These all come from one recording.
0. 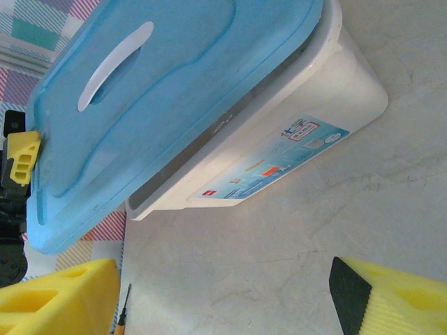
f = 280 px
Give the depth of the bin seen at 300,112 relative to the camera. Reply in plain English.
About 23.9 cm from the camera.

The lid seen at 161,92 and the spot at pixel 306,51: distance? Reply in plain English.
Estimated: 10.6 cm.

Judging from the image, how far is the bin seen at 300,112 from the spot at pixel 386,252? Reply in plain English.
That's roughly 16.9 cm.

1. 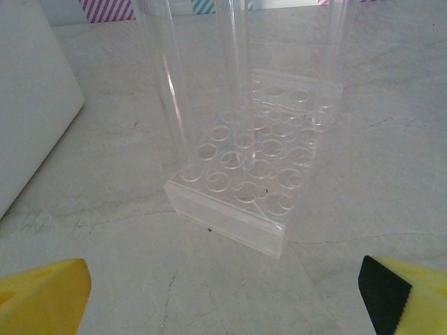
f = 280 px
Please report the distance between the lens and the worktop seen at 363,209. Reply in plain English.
About 17.8 cm.

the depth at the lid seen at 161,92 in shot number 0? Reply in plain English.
The camera is 20.7 cm from the lid seen at 161,92 in shot number 0.

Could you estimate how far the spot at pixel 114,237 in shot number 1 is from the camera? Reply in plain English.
Looks like 18.8 cm.

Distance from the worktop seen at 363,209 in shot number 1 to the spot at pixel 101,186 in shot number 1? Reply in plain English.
About 19.3 cm apart.

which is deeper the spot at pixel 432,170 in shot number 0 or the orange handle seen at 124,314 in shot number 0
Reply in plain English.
The farther one is the orange handle seen at 124,314 in shot number 0.

